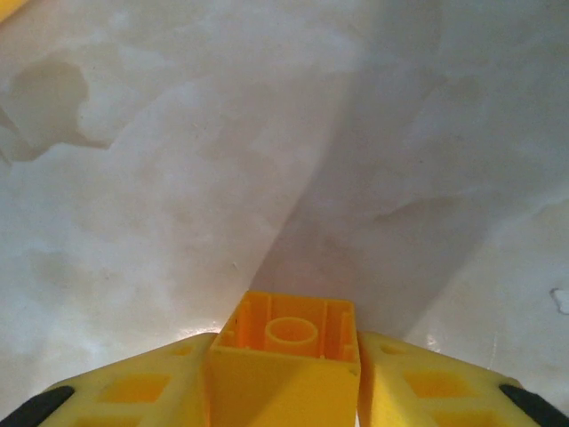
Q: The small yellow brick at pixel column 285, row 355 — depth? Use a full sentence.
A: The distance from the camera to the small yellow brick at pixel column 285, row 355 is 0.074 m.
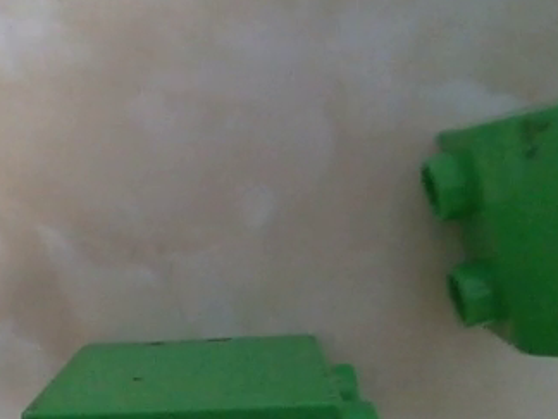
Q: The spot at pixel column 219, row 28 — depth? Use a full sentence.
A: The distance from the camera to the spot at pixel column 219, row 28 is 0.106 m.
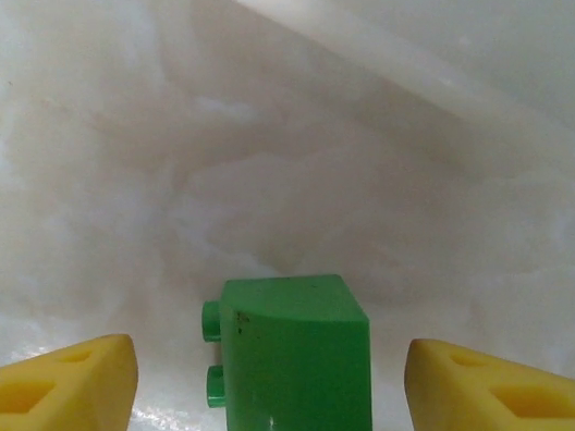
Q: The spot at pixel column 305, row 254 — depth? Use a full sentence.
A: The distance from the camera to the spot at pixel column 305, row 254 is 0.108 m.
